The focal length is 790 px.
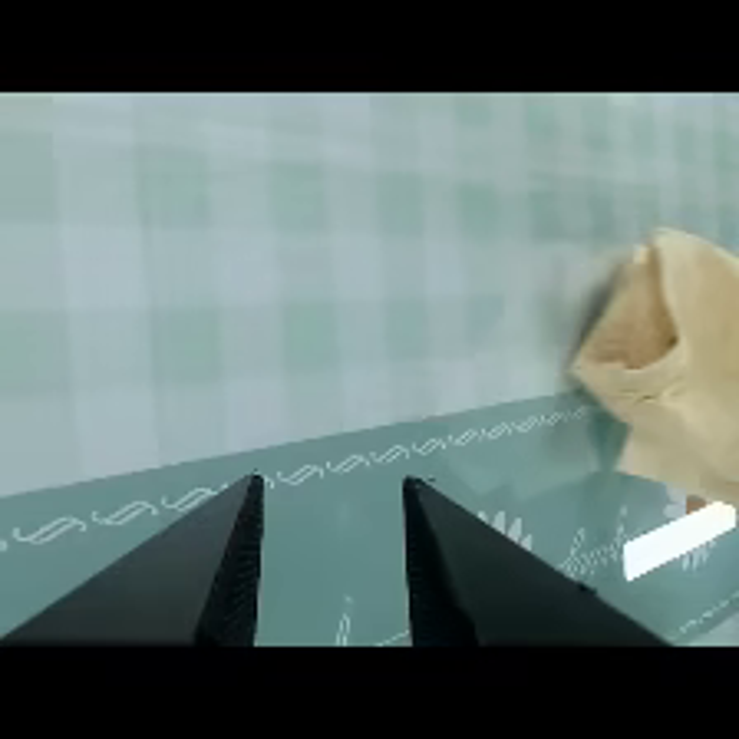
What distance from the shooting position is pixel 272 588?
1.375 feet

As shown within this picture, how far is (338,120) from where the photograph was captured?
45.2 centimetres

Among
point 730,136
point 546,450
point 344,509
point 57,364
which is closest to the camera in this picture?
point 57,364

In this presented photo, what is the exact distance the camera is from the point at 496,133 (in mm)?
544

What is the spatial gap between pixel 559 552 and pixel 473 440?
13.3 centimetres

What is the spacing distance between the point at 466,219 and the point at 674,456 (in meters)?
0.267

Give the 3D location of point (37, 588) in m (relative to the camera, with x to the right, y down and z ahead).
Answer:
(-0.131, 0.088, 0.338)

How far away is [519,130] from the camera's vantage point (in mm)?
561

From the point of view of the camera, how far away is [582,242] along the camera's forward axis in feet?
2.015

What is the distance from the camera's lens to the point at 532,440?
1.879 ft

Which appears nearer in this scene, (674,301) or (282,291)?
(282,291)

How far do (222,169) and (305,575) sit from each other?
0.220 m

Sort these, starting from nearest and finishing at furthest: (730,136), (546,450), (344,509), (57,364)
(57,364), (344,509), (546,450), (730,136)

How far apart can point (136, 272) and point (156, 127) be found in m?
0.072

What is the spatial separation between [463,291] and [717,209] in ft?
1.256

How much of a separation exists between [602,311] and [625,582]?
22.6cm

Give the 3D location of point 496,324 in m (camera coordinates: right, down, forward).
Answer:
(0.105, -0.040, 0.546)

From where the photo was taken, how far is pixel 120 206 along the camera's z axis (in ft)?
1.204

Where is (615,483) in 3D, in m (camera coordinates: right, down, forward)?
(0.221, 0.082, 0.646)

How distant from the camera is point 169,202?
383mm

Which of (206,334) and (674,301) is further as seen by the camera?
(674,301)

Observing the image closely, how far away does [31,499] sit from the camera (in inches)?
13.26

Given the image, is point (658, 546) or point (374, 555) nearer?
point (374, 555)
